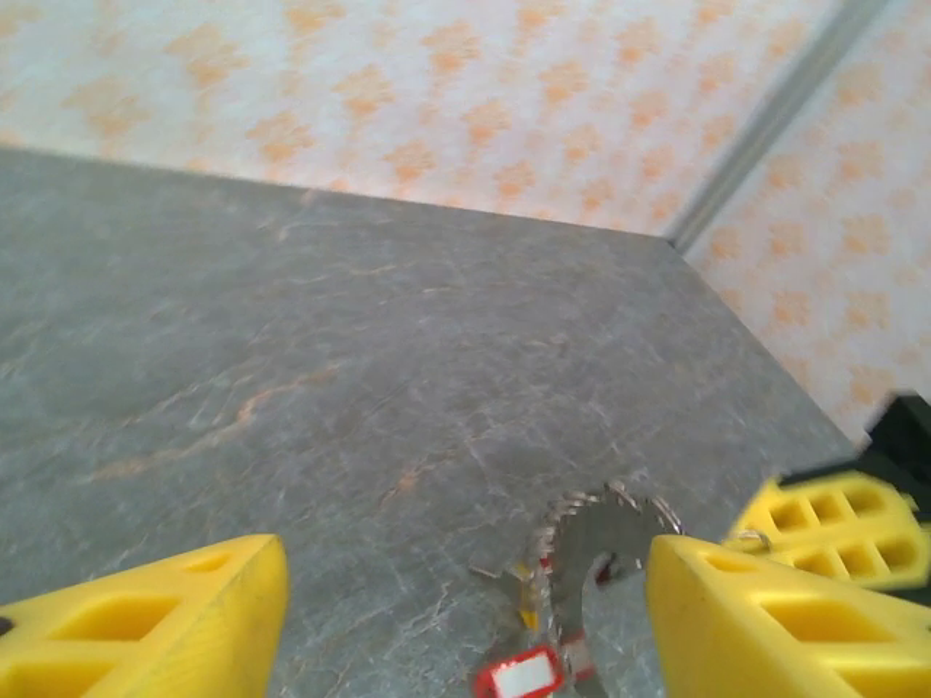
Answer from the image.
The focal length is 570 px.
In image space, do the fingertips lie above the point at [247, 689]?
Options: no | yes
yes
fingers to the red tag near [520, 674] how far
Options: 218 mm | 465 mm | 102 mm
218 mm
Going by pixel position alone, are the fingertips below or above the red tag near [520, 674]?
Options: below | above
above
